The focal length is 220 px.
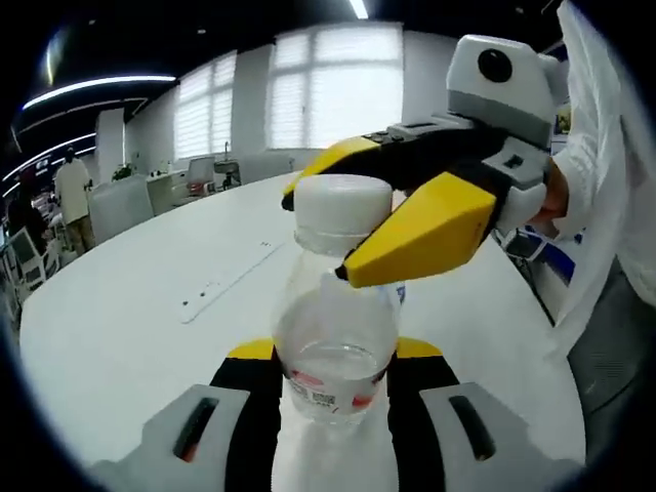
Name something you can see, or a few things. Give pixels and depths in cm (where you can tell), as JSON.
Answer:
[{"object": "large white table", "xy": [133, 308]}, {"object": "white cap", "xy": [338, 203], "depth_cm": 5.9}, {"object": "clear plastic bottle", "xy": [333, 343]}]

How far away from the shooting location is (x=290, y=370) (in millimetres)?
82

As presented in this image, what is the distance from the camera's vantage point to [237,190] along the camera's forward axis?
3.285 ft

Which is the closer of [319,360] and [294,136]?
[319,360]

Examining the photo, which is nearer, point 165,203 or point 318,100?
point 318,100

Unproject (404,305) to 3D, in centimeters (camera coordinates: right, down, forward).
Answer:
(10.3, 9.2, 29.9)

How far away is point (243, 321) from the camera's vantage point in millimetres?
254

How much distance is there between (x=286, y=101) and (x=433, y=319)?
286.4 cm

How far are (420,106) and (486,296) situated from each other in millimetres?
2321

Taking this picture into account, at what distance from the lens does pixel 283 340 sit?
3.23 inches

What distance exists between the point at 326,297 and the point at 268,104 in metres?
3.07

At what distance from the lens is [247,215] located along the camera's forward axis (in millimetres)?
633

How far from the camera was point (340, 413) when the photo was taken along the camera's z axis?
0.290ft

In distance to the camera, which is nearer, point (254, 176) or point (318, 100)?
point (254, 176)

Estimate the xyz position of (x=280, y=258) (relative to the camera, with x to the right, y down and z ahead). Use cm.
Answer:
(-10.5, 2.9, 40.9)

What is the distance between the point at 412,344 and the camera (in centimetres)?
9.2

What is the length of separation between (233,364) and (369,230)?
0.264 feet

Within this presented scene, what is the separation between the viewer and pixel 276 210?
688mm
